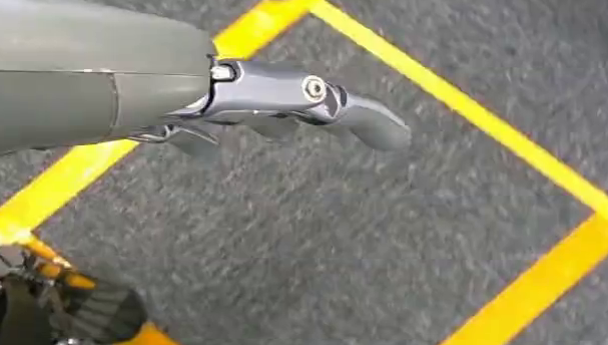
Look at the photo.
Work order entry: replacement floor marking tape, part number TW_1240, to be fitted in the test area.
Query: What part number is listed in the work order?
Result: TW_1240
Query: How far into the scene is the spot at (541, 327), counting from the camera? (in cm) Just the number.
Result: 46.2
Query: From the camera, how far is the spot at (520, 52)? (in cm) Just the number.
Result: 49.3
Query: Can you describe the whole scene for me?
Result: The view looks down at a dark grey, carpet-like floor marked with yellow lines that form an angular outline. A grey robotic hand or gripper part reaches in from the upper left. Another dark object, partly cut off, sits in the lower left corner.
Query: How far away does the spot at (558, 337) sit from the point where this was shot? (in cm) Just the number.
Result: 46.1
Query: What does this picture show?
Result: It shows a grey mechanical hand or gripper above a dark grey floor marked with yellow lines.
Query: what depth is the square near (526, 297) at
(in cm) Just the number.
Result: 45.4
